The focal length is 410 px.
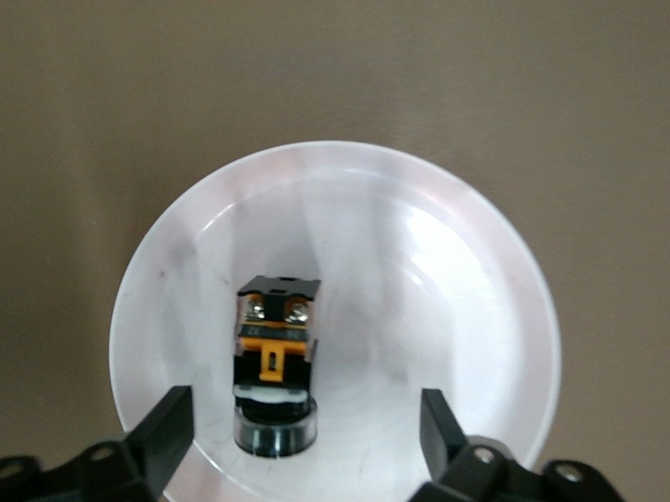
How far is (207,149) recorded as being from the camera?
0.577ft

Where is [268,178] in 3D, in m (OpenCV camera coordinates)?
(-0.028, -0.031, 0.166)

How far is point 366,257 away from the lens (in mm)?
175

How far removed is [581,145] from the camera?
0.17m

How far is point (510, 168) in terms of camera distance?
175 millimetres

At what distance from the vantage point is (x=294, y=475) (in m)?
0.19

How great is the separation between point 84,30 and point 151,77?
3.4 centimetres

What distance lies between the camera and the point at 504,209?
0.583 ft

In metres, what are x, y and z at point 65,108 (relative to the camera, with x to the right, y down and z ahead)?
(-0.118, -0.063, 0.174)

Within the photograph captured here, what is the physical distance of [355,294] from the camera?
178mm

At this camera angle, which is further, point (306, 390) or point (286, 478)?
point (286, 478)

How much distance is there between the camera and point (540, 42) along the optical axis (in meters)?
0.17

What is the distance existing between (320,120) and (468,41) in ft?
0.23

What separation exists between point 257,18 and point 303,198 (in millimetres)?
78

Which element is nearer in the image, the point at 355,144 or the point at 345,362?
the point at 355,144

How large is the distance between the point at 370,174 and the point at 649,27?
0.13m

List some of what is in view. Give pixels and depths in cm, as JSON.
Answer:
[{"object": "pale pink plate", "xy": [441, 261], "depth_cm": 17.5}, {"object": "orange switch", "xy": [275, 350], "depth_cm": 14.8}]
